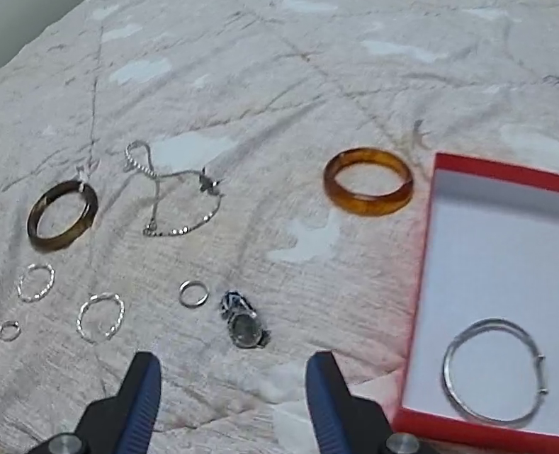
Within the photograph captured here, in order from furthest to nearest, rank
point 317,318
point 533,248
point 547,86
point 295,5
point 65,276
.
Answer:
point 295,5, point 547,86, point 65,276, point 533,248, point 317,318

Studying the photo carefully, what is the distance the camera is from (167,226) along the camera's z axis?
1.111 ft

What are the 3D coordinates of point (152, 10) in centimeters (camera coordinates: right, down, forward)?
(-26.5, -47.9, 84.0)

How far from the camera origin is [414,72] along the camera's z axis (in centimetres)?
49.8

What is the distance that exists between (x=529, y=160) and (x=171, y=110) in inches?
15.09

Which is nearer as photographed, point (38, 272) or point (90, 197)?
point (38, 272)

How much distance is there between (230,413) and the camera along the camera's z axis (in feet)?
0.753

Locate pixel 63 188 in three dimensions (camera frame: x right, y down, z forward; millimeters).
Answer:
(-210, -40, 389)

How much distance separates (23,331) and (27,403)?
68 mm

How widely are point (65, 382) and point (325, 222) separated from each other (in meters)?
0.220

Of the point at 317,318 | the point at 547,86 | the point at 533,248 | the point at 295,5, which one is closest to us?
the point at 317,318

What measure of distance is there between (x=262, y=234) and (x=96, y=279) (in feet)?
0.436

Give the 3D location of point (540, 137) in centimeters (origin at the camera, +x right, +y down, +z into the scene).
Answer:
(26.9, -9.4, 38.2)

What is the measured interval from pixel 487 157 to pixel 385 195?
0.123m

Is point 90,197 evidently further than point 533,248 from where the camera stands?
Yes

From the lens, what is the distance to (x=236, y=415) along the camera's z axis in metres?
0.228

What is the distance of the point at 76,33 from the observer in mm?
837

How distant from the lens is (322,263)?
299 millimetres

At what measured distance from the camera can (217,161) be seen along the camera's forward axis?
38.6 cm

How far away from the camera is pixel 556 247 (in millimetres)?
287

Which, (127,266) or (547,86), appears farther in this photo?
(547,86)

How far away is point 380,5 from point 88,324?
0.733 m

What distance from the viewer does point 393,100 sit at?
17.61 inches
